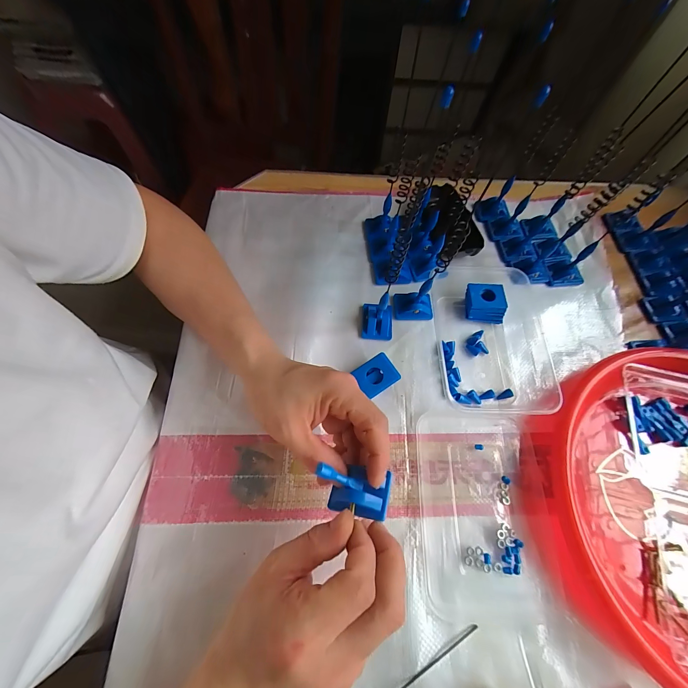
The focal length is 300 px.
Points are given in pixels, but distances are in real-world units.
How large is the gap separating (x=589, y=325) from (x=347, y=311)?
1.008 feet

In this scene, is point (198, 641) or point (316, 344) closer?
point (198, 641)

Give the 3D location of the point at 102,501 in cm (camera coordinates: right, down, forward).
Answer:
(-17.8, 11.6, 22.3)

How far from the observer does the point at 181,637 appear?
0.229 meters

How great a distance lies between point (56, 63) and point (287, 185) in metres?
1.180

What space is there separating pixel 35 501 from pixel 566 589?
40.3 cm

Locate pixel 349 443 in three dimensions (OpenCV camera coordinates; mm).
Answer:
(5, 83, 252)

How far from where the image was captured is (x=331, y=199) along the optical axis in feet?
1.422

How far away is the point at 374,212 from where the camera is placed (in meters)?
0.414

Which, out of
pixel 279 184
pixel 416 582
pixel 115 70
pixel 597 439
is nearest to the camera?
pixel 416 582

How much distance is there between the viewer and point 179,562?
25.2 centimetres

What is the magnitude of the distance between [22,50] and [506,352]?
1.612 meters

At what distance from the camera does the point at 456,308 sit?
37.5cm

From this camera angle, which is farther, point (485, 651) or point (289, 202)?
point (289, 202)

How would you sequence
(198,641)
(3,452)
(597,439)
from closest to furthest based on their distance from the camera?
(3,452) → (198,641) → (597,439)

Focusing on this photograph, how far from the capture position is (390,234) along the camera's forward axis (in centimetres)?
39.2

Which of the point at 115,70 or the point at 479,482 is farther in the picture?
the point at 115,70

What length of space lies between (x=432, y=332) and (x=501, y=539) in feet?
0.687

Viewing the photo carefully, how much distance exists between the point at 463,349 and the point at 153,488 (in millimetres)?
343

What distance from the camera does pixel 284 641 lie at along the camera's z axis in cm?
15.5

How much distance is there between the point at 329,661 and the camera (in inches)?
6.12

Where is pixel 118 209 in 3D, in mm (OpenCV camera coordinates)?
(-195, -116, 262)

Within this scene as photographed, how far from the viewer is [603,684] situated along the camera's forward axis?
24.1 centimetres
